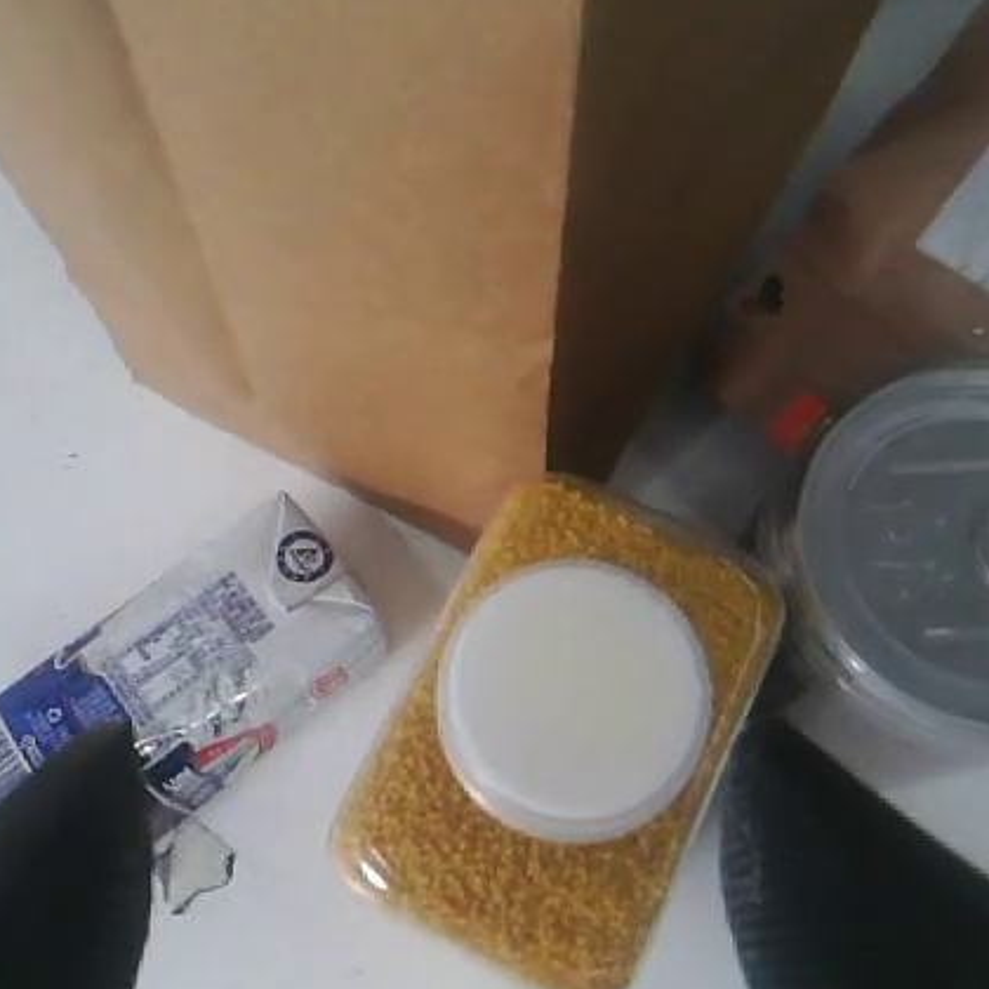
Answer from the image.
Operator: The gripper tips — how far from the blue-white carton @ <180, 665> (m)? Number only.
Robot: 0.178
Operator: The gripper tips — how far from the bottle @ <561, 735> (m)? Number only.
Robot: 0.052
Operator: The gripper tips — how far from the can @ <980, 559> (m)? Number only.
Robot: 0.142
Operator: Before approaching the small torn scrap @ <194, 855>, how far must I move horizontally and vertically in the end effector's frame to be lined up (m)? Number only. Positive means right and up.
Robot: (-0.065, -0.133)
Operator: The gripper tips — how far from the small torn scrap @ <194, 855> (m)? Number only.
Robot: 0.220
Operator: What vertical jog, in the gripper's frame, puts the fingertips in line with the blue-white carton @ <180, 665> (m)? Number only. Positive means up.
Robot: -0.068
